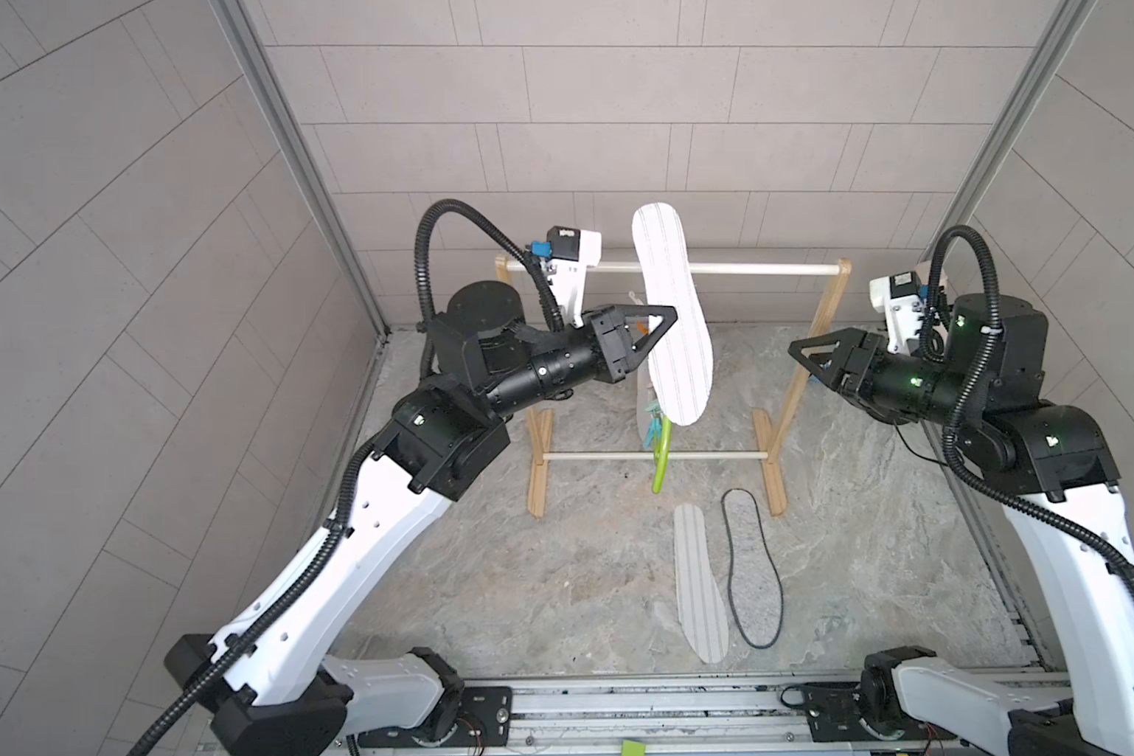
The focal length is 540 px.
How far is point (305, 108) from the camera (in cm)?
89.1
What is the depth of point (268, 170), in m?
0.861
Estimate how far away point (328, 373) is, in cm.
106.9
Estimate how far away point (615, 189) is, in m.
1.015
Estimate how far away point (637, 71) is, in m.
0.853
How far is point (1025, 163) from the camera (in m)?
0.882
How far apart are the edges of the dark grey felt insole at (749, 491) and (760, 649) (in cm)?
24.9
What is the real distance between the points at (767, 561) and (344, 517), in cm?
68.3
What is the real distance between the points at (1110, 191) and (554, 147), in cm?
87.8
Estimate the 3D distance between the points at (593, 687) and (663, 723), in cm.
10.7
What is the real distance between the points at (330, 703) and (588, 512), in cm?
54.2
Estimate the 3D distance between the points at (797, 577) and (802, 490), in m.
0.158
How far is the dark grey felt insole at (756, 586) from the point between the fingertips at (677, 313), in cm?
53.1
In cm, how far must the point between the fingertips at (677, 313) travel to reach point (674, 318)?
0.8
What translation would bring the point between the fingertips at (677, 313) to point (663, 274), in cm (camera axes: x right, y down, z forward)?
-1.4, -3.8, -0.4
